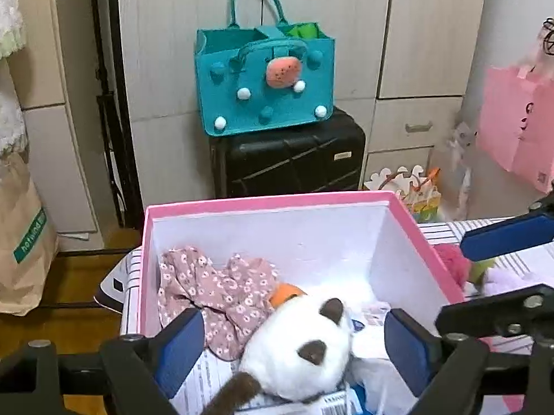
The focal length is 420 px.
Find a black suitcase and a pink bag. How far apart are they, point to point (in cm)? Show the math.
Black suitcase: pixel (317, 156), depth: about 95.5 cm
Pink bag: pixel (527, 118), depth: about 94.0 cm
Difference across the image: about 56.1 cm
Depth difference = 95.5 - 94.0 = 1.5 cm
Distance = sqrt(difference across the image^2 + depth difference^2) = sqrt(56.1^2 + 1.5^2) = 56.1 cm
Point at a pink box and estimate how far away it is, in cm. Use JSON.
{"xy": [355, 245], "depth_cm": 37.4}
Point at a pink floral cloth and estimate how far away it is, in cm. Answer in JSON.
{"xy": [233, 296], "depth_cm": 32.1}
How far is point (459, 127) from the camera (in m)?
1.28
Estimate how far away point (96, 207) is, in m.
1.23
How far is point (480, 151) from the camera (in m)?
1.19
